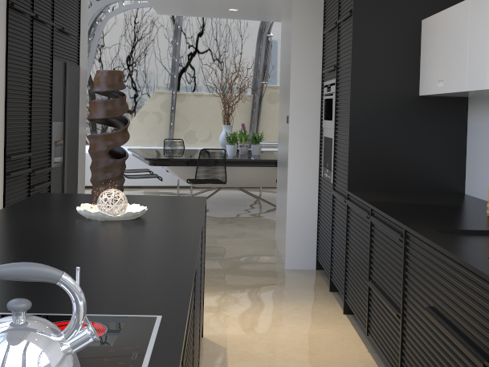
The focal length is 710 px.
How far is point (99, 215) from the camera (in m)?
3.350
